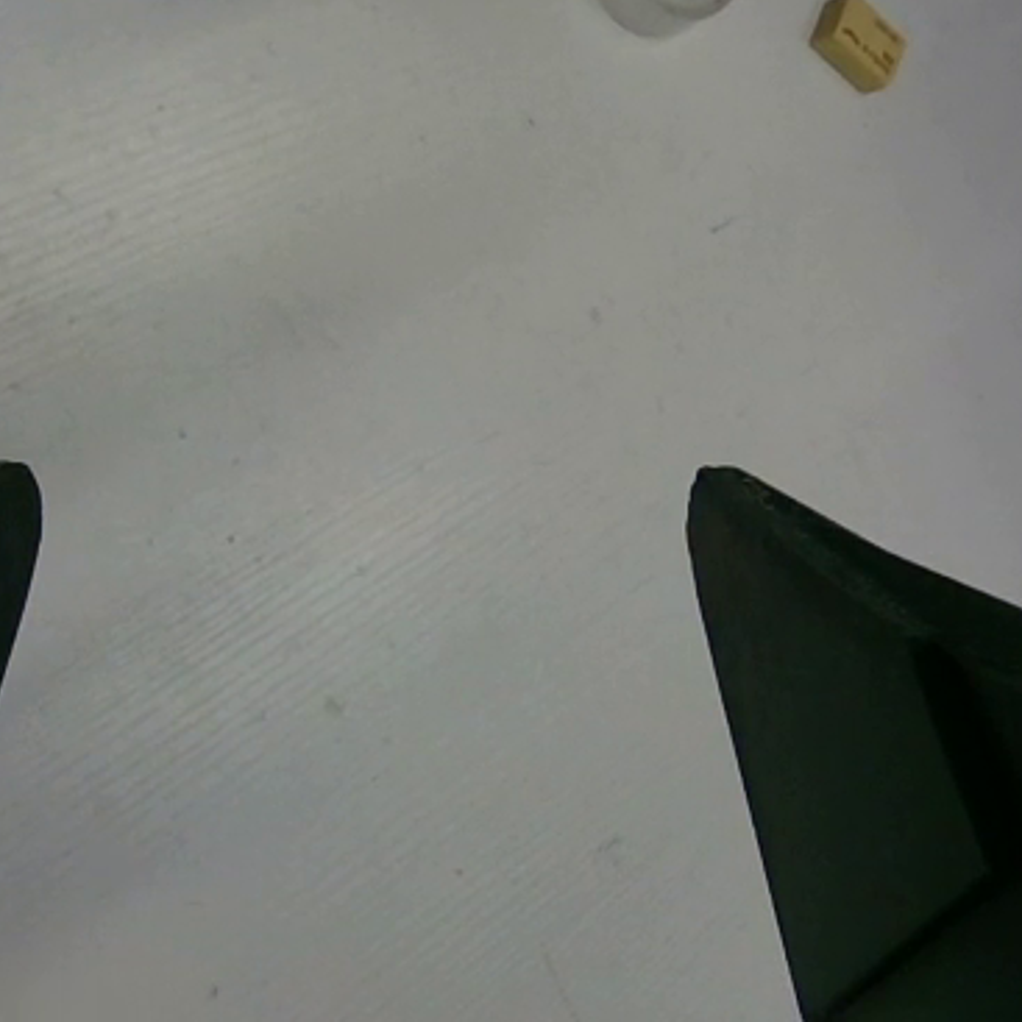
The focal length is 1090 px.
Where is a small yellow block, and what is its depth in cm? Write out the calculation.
Position in the image: (856, 40)
Opposite edges: (824, 12), (895, 75)
Apparent span = √((895 - 824)² + (75 - 12)²) = 95 px
True span ≈ 3.6 cm
Distance = focal length × true span / apparent span = 1090 × 3.6 / 95 = 41.3 cm
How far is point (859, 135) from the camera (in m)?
0.404
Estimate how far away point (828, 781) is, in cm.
10.2
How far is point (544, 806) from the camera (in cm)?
33.1
